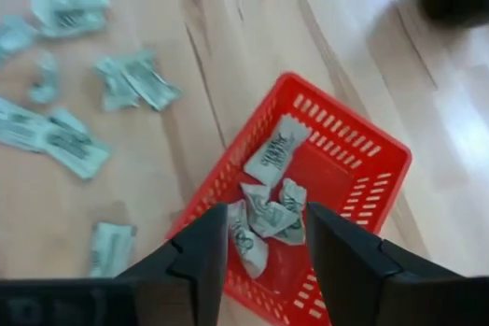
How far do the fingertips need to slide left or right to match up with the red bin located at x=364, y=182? 0.088m right
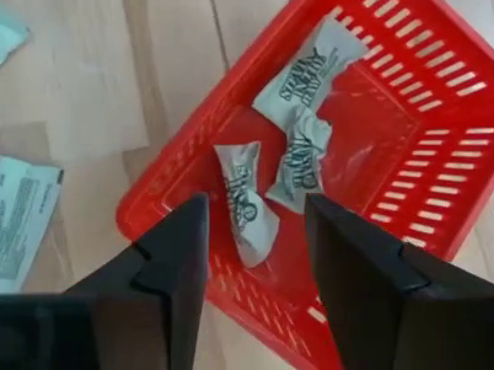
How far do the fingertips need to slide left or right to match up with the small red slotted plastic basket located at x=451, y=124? 0.103m right
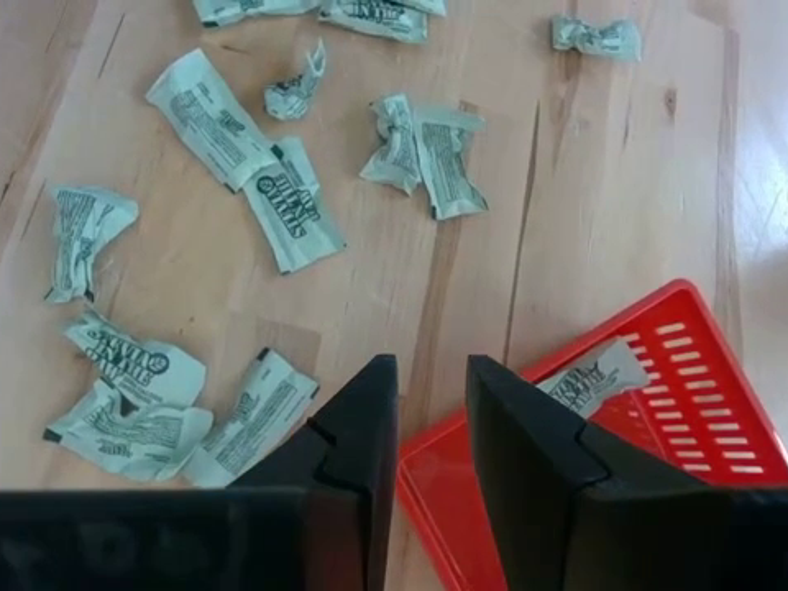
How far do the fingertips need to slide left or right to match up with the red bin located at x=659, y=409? 0.119m right
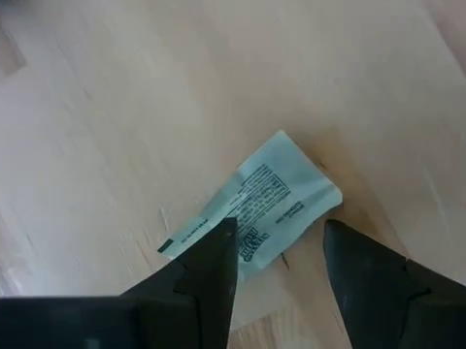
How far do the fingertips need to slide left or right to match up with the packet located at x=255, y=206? 0.009m left
